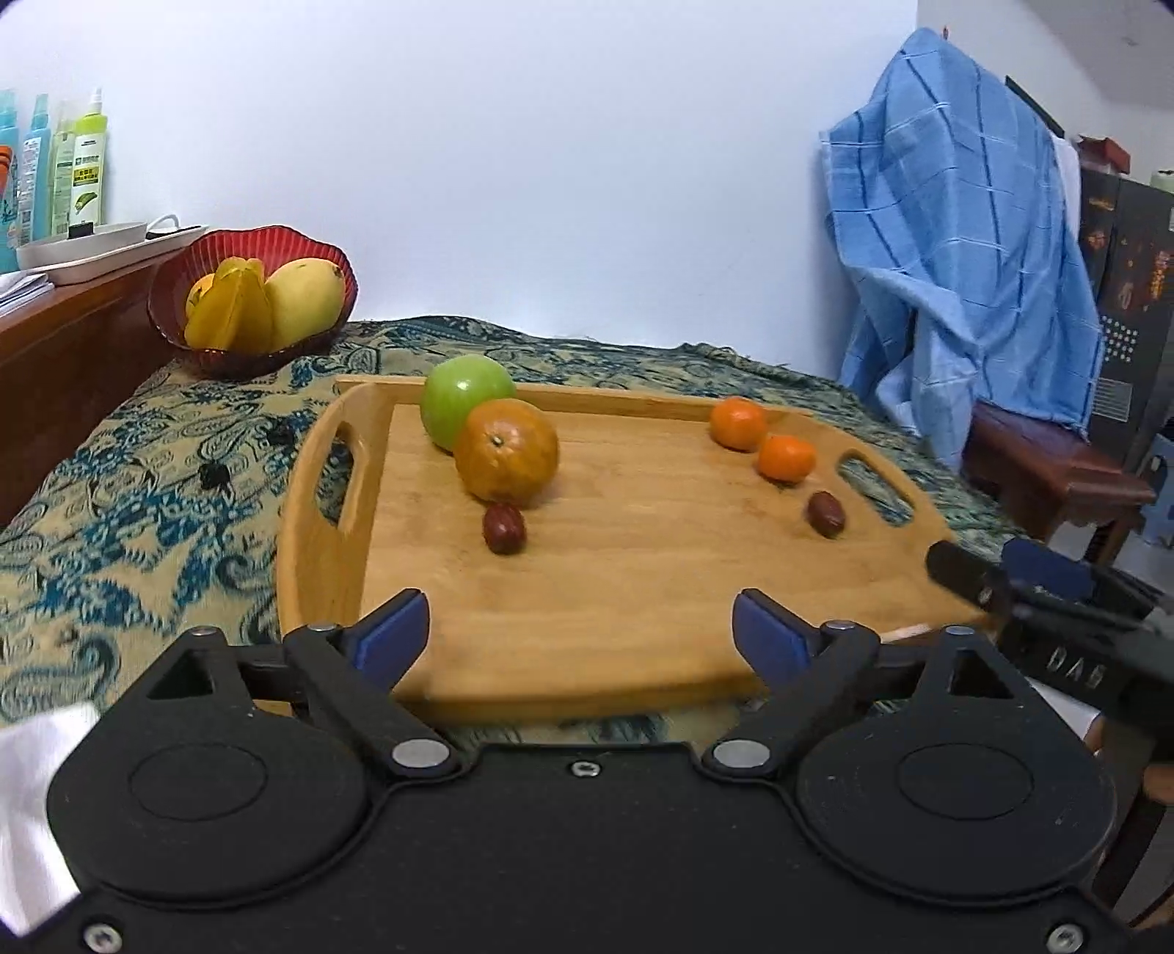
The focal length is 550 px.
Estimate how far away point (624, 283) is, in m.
0.743
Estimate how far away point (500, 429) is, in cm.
26.4
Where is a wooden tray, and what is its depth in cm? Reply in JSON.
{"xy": [650, 528], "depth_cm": 29.1}
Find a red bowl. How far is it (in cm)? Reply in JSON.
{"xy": [275, 243], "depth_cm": 50.9}
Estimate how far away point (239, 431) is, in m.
0.314
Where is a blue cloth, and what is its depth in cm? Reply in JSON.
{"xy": [960, 253], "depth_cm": 60.2}
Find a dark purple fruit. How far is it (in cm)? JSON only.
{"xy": [503, 525], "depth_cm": 24.7}
